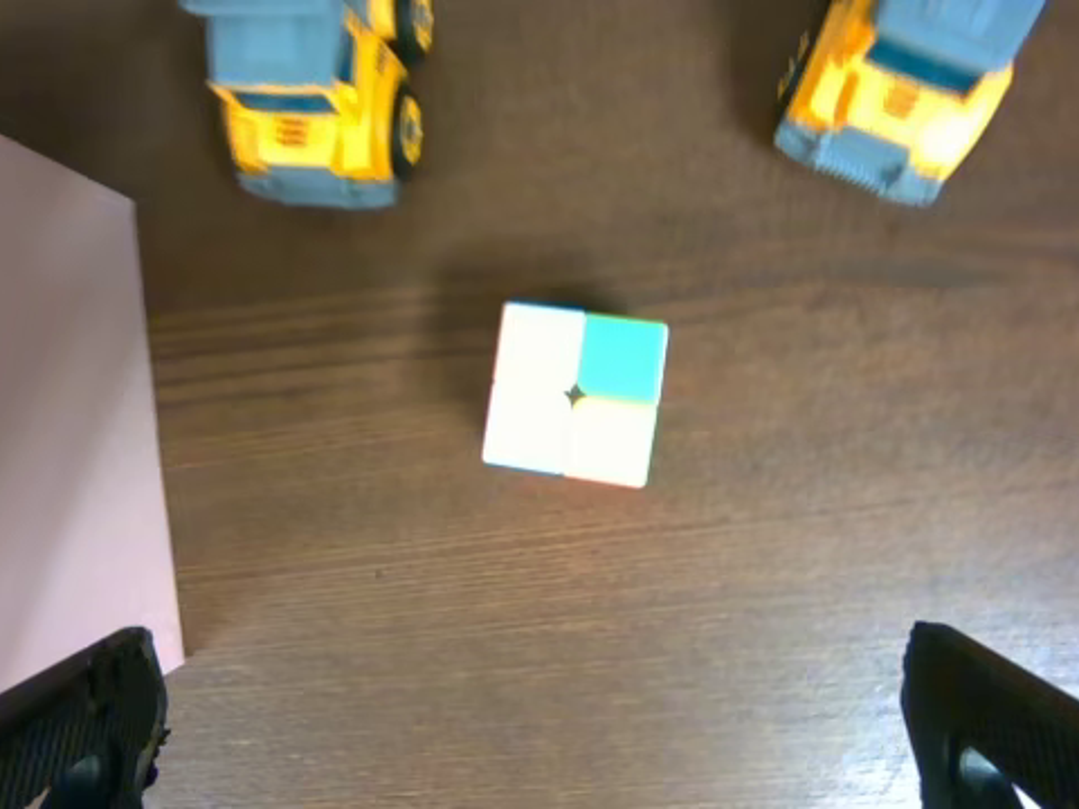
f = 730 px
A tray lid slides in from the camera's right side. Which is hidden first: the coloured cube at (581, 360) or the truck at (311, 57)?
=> The coloured cube.
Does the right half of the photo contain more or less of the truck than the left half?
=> Less.
